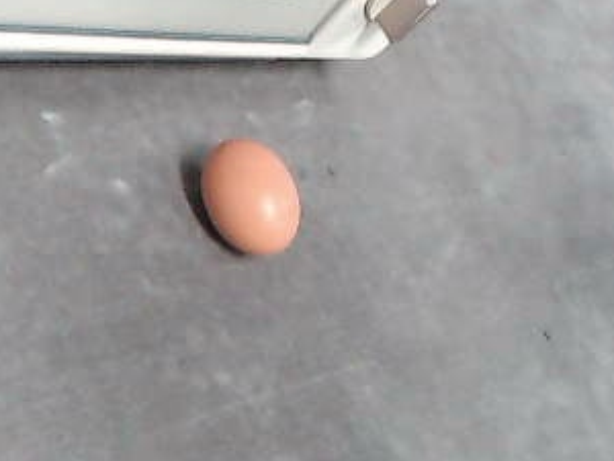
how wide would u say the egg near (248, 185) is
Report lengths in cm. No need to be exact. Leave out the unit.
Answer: 5
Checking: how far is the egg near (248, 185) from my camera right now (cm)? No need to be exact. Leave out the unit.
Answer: 44
